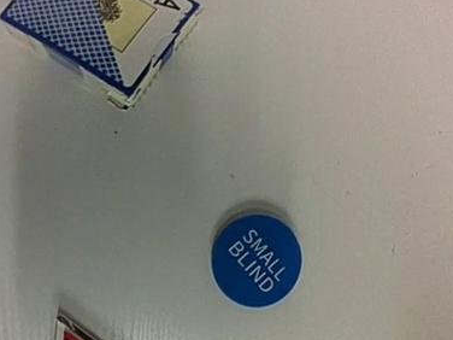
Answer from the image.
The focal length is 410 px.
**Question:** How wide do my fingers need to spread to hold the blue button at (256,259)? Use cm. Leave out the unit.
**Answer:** 5.0

